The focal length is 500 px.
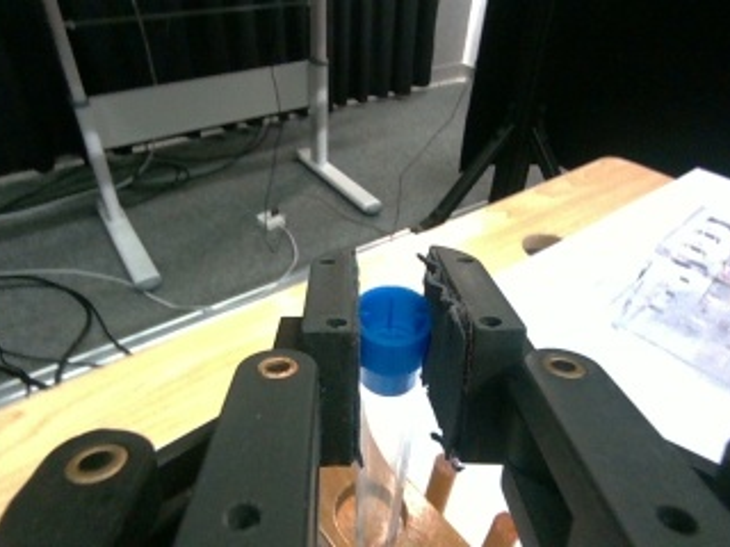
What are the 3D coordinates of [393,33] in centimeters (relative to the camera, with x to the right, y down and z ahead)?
(13.1, -112.9, 232.7)

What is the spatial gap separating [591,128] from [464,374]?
1410 millimetres

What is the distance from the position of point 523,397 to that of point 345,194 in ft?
5.430

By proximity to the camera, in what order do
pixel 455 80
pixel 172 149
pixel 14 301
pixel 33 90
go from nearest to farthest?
pixel 14 301 < pixel 33 90 < pixel 172 149 < pixel 455 80

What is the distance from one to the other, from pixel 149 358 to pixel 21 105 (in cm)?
174.3

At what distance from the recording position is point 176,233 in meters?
1.519

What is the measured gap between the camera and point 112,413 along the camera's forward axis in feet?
0.991

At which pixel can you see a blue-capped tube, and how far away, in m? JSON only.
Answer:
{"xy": [391, 343], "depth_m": 0.091}

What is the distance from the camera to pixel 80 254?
1412 mm

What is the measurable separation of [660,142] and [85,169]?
1.824 meters

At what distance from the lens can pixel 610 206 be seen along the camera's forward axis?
53.7 cm

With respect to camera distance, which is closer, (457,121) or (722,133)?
(722,133)

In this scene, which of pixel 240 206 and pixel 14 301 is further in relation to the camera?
pixel 240 206

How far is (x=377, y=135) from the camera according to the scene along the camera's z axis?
2.183 m

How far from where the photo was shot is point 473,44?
2754 millimetres

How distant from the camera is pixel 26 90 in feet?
5.276

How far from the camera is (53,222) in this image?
5.034ft

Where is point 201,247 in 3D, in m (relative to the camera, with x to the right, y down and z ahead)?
(-0.491, -0.079, 1.469)
